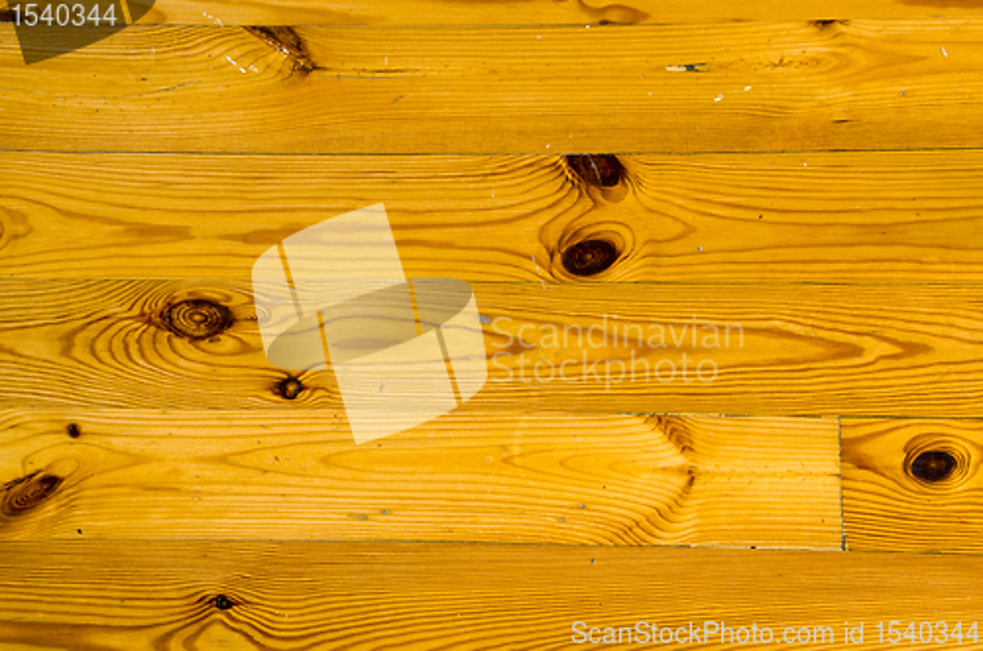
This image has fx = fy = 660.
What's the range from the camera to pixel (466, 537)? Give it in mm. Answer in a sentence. Pixel (466, 537) has a depth from the camera of 474 millimetres.
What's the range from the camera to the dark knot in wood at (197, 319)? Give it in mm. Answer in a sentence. The dark knot in wood at (197, 319) has a depth from the camera of 472 millimetres.
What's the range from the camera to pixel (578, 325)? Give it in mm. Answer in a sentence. Pixel (578, 325) has a depth from the camera of 469 millimetres.
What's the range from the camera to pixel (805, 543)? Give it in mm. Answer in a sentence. Pixel (805, 543) has a depth from the camera of 469 millimetres.
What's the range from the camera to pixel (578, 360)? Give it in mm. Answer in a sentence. Pixel (578, 360) has a depth from the camera of 471 millimetres.
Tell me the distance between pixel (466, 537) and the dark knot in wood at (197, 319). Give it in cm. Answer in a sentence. Pixel (466, 537) and the dark knot in wood at (197, 319) sit about 24.8 centimetres from each other.
